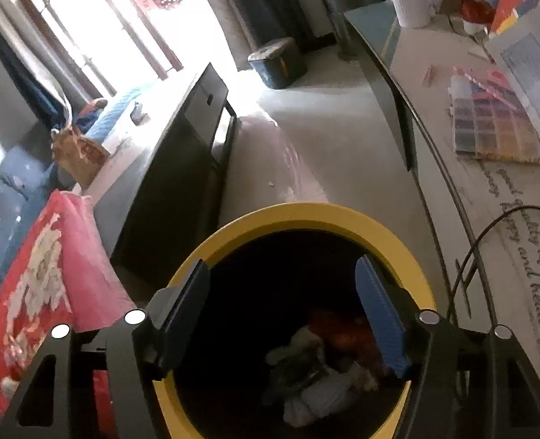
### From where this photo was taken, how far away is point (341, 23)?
1.251 meters

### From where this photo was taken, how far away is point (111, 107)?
1.674 meters

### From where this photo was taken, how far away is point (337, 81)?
1.336 meters

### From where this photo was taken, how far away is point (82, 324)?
0.239 meters

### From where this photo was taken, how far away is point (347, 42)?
1.340 meters

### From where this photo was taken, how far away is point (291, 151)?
1.166 meters

